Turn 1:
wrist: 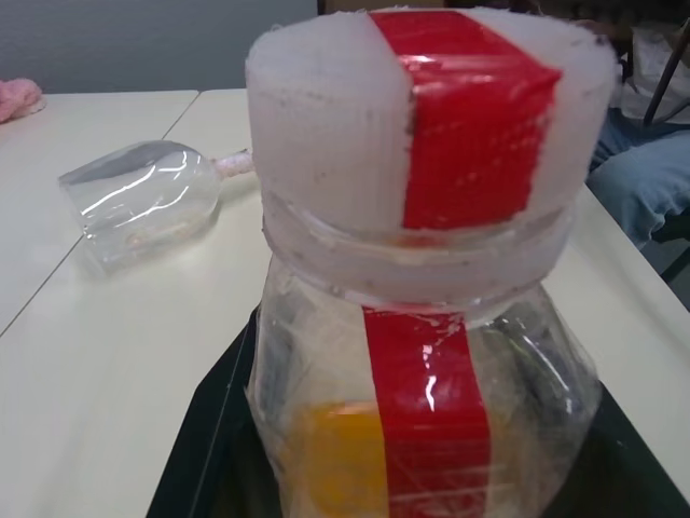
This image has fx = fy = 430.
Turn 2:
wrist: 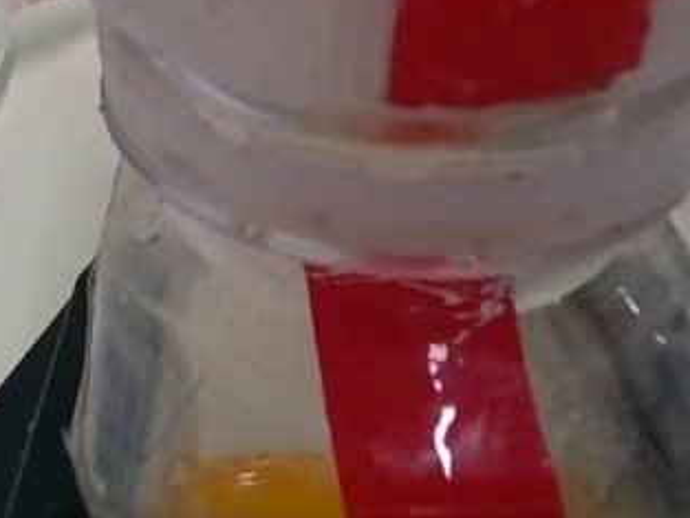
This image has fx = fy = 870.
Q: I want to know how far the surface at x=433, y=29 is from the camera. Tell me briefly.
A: Close to 8.4 cm.
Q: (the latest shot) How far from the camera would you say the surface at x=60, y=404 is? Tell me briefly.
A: Depth: 7.0 cm.
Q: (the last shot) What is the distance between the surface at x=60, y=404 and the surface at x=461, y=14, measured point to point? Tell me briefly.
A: 5.0 cm or so.
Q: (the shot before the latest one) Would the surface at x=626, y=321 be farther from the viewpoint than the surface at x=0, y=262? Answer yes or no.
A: No
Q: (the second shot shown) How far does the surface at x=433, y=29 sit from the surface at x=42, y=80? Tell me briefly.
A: Around 26.7 cm.
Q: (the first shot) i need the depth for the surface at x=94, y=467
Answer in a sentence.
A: I'd say 18.2 cm.
